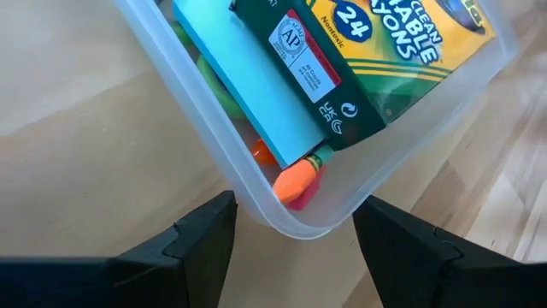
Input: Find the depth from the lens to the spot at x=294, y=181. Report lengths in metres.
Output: About 0.106 m.
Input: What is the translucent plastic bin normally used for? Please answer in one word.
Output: Storage
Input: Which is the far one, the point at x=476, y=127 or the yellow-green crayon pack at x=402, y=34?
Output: The point at x=476, y=127.
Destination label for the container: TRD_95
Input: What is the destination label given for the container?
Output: The destination label given for the container is TRD_95.
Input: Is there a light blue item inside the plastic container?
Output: Yes, there is.
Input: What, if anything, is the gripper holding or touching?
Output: The gripper appears to be gripping or touching the edge of a translucent plastic container.
